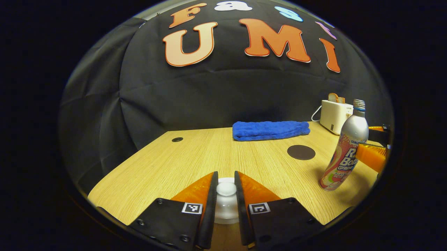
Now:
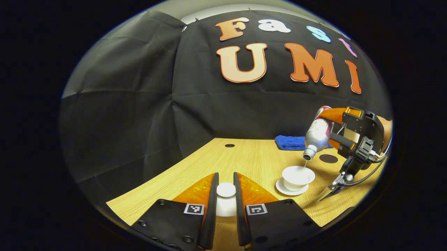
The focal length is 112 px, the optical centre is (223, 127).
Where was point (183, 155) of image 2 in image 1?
hidden
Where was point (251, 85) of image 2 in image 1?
[198, 66]
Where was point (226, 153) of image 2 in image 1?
[168, 149]
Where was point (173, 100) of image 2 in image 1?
[120, 97]
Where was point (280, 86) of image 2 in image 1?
[232, 64]
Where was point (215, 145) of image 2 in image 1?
[163, 140]
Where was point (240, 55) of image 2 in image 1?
[186, 38]
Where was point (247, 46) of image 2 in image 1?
[195, 27]
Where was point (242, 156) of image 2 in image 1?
[185, 152]
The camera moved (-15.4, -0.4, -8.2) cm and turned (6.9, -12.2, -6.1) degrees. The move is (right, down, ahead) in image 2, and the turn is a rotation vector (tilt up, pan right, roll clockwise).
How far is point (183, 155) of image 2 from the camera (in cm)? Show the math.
Same point in image 1: hidden, so can't triangulate
Estimated depth ~ 78.3 cm
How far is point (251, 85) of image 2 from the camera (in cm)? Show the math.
Same point in image 1: (198, 66)
Lens distortion: too large to triangulate
Estimated depth ~ 59.1 cm
